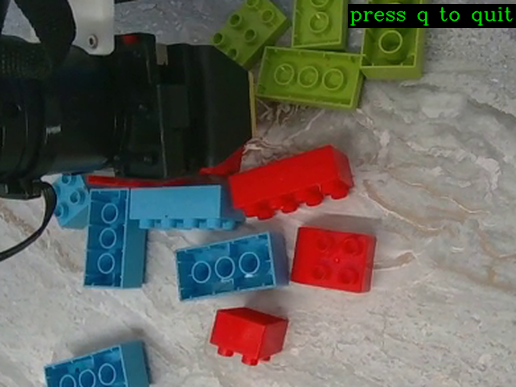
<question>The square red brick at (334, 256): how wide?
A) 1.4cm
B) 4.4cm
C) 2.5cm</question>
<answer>B</answer>
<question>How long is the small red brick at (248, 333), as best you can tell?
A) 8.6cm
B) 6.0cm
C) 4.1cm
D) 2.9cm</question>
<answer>C</answer>
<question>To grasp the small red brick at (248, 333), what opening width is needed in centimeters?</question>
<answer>2.8cm</answer>
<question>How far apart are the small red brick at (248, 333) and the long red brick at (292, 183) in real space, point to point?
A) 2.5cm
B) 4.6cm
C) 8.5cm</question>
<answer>C</answer>
